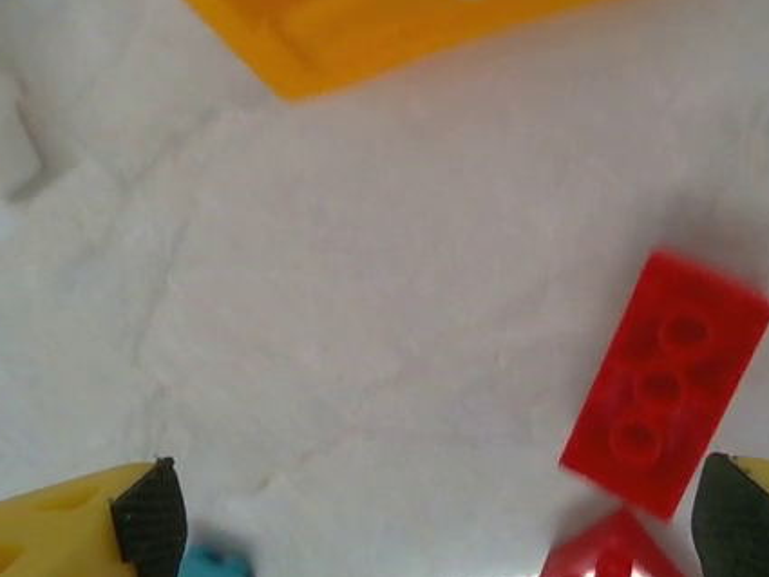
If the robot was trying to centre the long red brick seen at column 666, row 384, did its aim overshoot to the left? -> yes
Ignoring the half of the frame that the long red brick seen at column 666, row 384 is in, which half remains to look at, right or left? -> left
